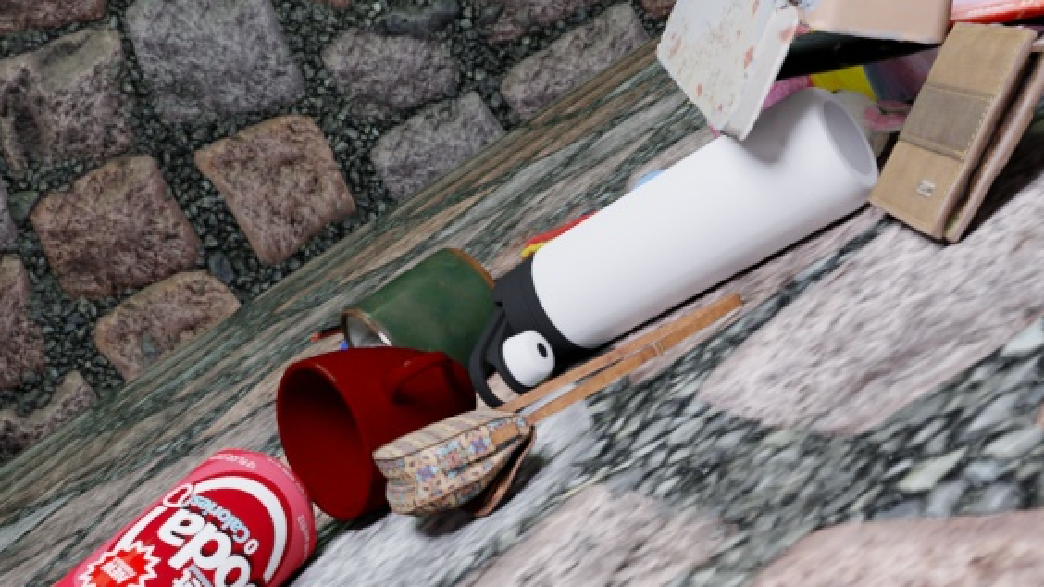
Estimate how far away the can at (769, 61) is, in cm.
114.7
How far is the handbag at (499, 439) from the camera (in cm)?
81.6
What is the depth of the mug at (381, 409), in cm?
90.1
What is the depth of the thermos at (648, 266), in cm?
90.0
